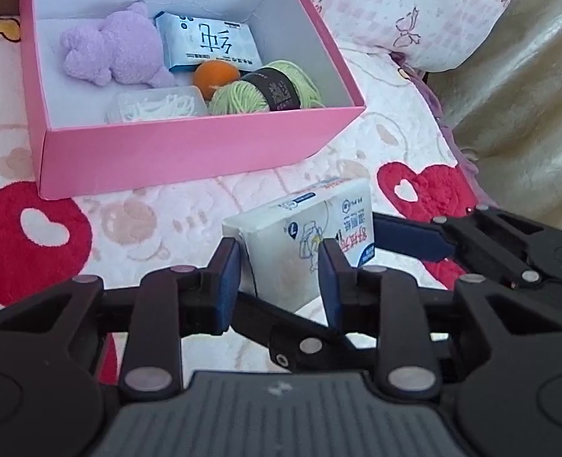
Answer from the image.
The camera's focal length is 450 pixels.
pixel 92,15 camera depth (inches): 15.7
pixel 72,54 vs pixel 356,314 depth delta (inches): 9.4
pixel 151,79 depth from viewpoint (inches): 15.8
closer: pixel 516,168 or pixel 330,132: pixel 330,132
